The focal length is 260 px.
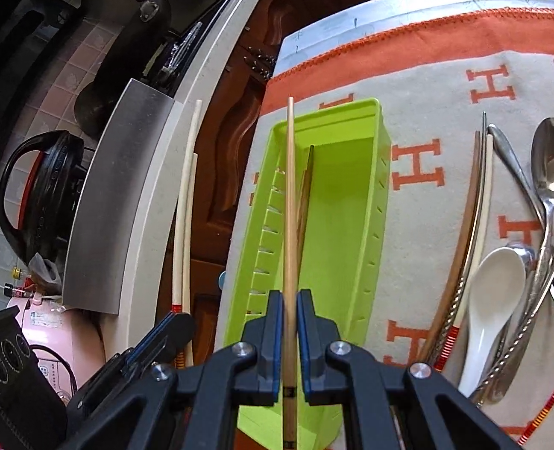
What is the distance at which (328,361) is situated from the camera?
75 mm

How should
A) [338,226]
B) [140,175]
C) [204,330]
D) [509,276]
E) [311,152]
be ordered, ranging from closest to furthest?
[509,276], [338,226], [311,152], [140,175], [204,330]

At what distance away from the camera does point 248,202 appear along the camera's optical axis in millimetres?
323

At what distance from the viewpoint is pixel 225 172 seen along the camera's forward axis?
0.426 m

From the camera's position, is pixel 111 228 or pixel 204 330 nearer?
pixel 111 228

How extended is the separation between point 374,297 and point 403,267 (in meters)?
0.033

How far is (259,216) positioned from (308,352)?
17.6cm

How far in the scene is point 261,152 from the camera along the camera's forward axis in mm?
333

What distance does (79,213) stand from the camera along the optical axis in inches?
10.88

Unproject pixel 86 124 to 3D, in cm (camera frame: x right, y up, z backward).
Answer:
(-61.9, 32.3, -63.1)

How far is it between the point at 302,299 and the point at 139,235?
27.0 centimetres

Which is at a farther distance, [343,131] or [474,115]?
[343,131]

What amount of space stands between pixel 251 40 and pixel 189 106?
24.8cm

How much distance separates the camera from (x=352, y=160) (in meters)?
0.233

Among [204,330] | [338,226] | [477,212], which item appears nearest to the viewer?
[477,212]

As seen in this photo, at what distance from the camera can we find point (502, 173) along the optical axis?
139mm

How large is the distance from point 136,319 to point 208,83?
35.7 cm

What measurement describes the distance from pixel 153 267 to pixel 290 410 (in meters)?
0.267

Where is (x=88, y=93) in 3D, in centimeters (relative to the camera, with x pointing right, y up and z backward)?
(-62.4, 43.1, -60.9)

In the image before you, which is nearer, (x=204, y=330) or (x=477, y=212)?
(x=477, y=212)

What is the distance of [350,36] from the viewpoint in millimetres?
291

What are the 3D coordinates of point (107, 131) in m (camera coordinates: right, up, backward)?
(-0.245, 0.134, -0.301)

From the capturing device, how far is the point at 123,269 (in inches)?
12.81
